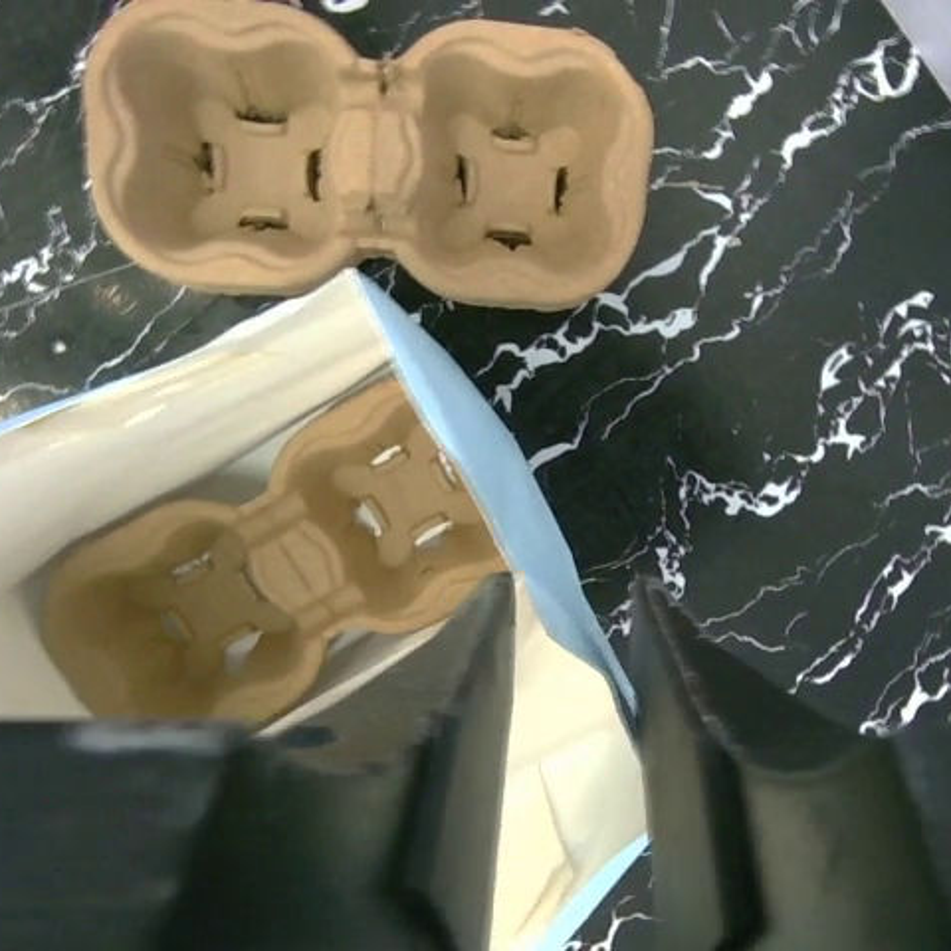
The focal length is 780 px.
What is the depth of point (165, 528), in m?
0.322
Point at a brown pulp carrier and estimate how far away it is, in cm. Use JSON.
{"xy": [262, 157], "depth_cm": 33.5}
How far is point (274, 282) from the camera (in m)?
0.304
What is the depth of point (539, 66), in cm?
30.3
